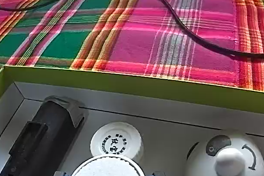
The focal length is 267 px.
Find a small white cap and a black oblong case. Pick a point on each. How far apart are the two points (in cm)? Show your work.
Small white cap: pixel (116, 142), depth ≈ 13.3 cm
Black oblong case: pixel (40, 151), depth ≈ 14.0 cm
Gap in the image plane ≈ 4.1 cm
Depth gap = 14.0 - 13.3 = 0.7 cm
Distance = sqrt(gap in the image plane^2 + depth gap^2) = sqrt(4.1^2 + 0.7^2) = 4.2 cm
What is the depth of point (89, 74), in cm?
14.9
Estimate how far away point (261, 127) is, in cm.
12.5
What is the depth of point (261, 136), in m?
0.129
